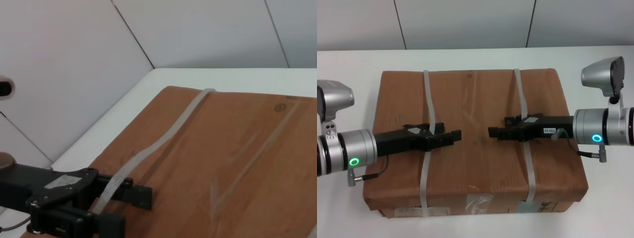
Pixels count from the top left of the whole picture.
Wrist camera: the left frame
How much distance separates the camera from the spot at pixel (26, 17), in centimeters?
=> Estimated at 69.7 centimeters.
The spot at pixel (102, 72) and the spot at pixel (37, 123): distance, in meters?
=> Around 0.214 meters.
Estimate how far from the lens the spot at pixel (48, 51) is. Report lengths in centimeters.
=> 73.5 centimeters or so.
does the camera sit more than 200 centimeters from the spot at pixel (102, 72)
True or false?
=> false
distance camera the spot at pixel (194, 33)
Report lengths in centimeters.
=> It's 72.6 centimeters away.
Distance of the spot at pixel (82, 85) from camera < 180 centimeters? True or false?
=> true
